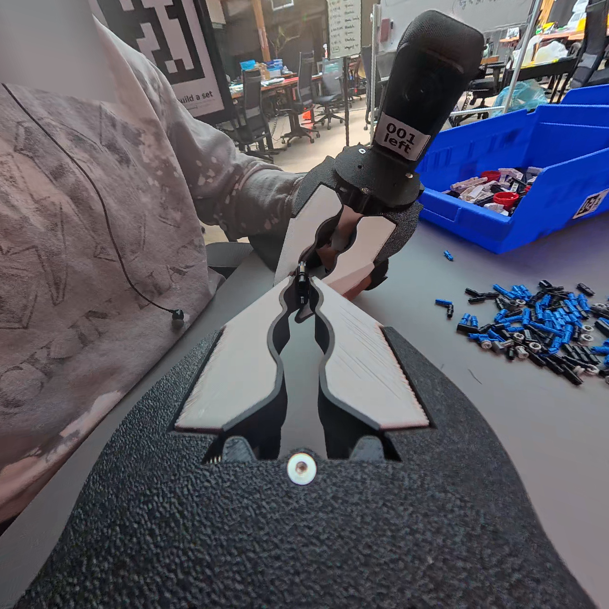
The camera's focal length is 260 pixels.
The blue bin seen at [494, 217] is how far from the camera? ~288 mm
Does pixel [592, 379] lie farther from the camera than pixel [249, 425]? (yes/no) Yes
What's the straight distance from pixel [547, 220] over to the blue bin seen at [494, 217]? ~76 mm
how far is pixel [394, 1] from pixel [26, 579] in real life ~2704 mm
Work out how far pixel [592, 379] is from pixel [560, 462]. ~79 mm
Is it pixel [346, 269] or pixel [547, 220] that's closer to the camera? Pixel [346, 269]
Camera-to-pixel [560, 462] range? ~160 mm
